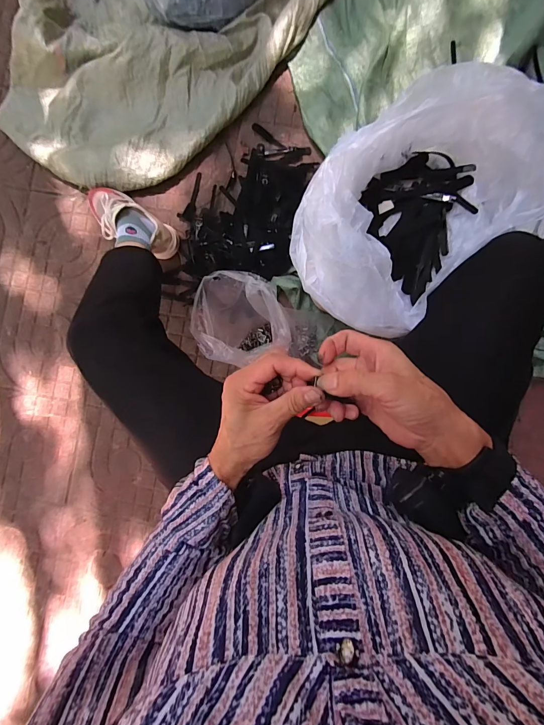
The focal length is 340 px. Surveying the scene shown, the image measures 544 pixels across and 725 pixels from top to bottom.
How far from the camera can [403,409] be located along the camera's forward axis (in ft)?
0.837

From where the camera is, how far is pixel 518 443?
2.547ft

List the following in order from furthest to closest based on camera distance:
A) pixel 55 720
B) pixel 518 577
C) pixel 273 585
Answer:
pixel 518 577, pixel 55 720, pixel 273 585

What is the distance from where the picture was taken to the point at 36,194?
2.894ft

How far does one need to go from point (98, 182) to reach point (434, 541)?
95.1 cm

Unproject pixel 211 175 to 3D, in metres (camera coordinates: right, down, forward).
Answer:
(-0.149, -0.472, 0.825)

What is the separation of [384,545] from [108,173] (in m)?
0.924

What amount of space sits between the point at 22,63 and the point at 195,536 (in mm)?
1181

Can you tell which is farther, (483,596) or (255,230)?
(255,230)

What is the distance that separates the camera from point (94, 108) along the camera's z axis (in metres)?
0.821

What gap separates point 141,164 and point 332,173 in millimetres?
569

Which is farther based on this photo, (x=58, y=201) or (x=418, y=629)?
(x=58, y=201)

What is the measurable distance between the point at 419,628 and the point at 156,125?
3.431 feet

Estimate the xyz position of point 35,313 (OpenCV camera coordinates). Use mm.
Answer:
(-600, -132, 882)

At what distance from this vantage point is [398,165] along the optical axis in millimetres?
486

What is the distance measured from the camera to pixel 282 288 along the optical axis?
75.1cm

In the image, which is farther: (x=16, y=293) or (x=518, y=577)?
(x=16, y=293)

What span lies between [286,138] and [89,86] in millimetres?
500

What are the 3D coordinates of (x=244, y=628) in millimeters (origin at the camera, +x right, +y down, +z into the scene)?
(-13, 136, 187)

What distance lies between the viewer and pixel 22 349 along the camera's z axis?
2.887 ft

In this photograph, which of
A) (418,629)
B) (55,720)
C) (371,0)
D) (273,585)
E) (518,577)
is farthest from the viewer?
(371,0)

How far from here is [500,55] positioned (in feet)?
2.453

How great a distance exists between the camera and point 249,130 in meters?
0.811
